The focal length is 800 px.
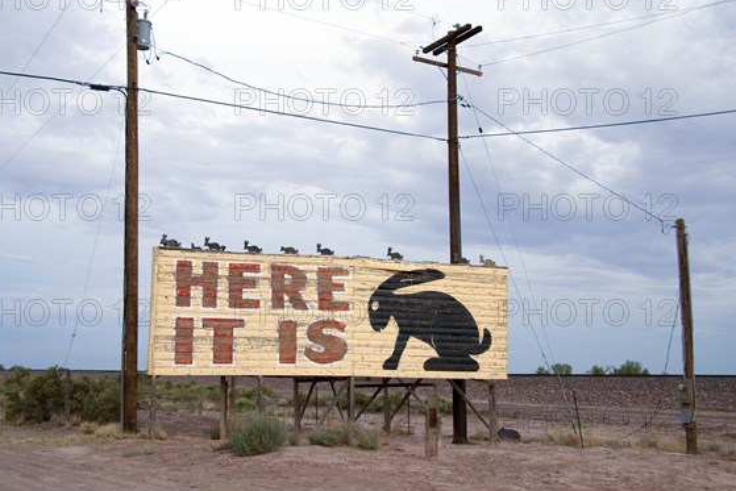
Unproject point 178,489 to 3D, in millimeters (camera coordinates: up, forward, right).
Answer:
(-4256, 14023, -3312)

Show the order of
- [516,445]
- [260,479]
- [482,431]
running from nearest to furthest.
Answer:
1. [260,479]
2. [516,445]
3. [482,431]

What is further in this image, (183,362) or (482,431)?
(482,431)

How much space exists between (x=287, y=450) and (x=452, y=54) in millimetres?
13382

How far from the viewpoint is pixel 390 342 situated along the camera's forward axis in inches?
911

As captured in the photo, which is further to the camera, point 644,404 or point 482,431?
point 644,404

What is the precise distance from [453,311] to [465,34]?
8459mm

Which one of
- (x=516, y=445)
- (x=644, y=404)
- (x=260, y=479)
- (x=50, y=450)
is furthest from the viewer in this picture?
(x=644, y=404)

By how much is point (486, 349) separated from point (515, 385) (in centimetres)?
3655

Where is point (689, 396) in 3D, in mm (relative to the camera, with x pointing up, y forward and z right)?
(-3878, 20620, 8224)

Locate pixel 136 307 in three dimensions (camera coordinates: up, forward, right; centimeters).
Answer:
(-169, 2189, -633)

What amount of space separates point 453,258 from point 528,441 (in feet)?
20.8

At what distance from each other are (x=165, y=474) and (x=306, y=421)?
19.4 meters

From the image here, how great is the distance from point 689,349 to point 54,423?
20192mm

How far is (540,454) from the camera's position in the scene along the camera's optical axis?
20100 mm

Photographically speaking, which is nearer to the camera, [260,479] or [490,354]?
[260,479]

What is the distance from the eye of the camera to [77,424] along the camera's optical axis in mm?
26225

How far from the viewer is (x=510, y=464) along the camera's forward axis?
1794 cm

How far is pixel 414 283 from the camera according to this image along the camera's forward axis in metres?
23.5

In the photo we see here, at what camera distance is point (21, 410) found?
28.1 m

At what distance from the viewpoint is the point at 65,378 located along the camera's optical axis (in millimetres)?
28232

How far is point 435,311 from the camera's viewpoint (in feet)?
77.7

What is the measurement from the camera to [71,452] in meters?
19.0
